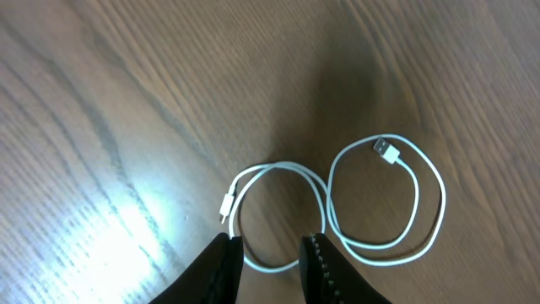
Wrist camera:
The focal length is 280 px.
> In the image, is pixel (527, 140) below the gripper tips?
no
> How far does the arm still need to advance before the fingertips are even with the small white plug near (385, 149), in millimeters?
161
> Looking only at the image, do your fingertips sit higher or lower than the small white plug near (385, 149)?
lower
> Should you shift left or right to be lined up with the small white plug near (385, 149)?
right
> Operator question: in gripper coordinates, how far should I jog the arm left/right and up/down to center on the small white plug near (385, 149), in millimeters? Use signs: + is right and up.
(106, -38)
